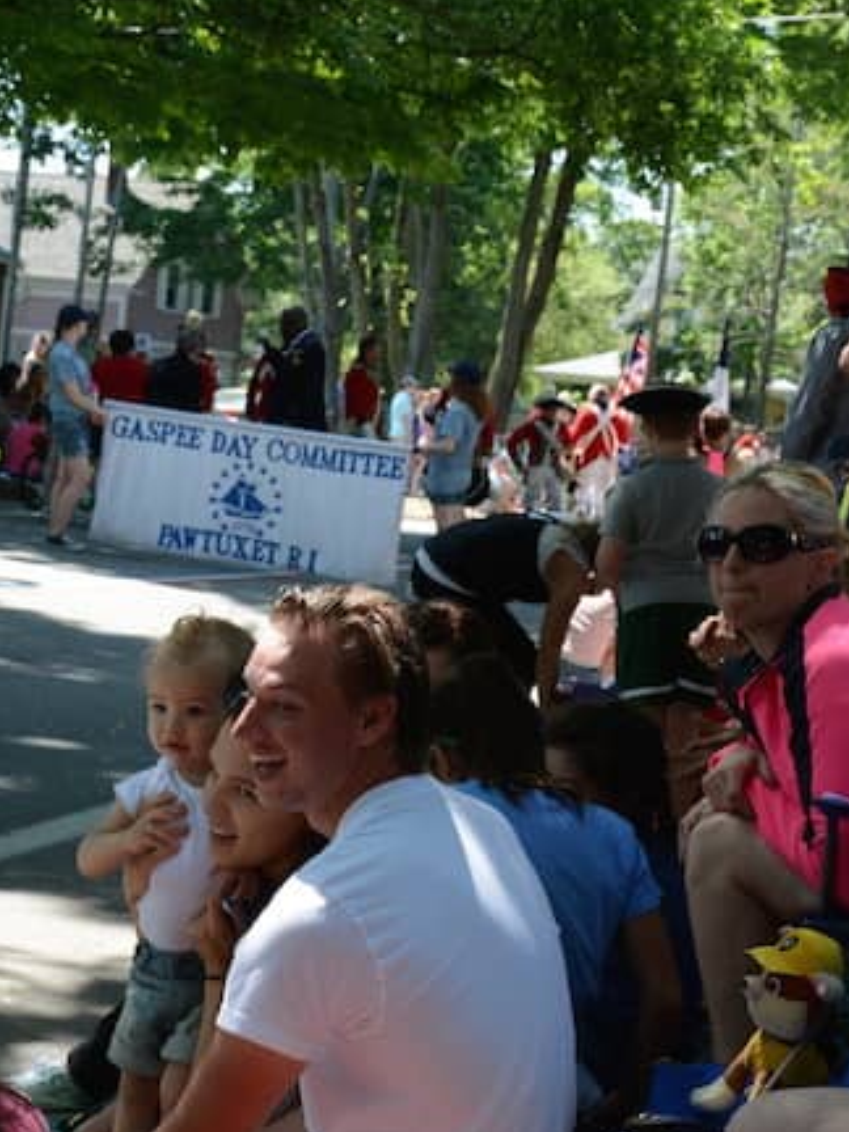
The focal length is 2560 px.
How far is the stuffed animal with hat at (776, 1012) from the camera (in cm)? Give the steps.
Edge pixels: (799, 927), (725, 1113)
Physical span ≈ 32.7 cm
Span in the image = √((799 − 725)² + (1113 − 927)²) = 200 px
Depth = focal length × physical span ÷ span in the image = 2560 × 32.7 ÷ 200 = 418.6 cm
